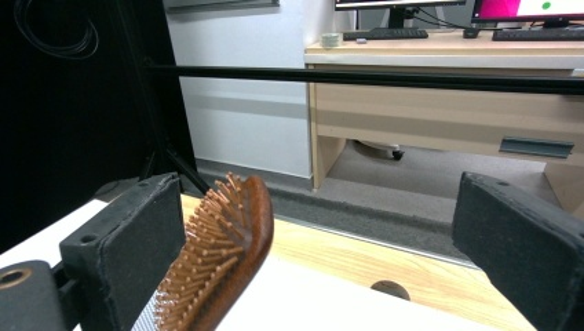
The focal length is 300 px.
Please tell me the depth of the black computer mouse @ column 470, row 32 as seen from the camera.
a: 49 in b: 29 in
a: 49 in
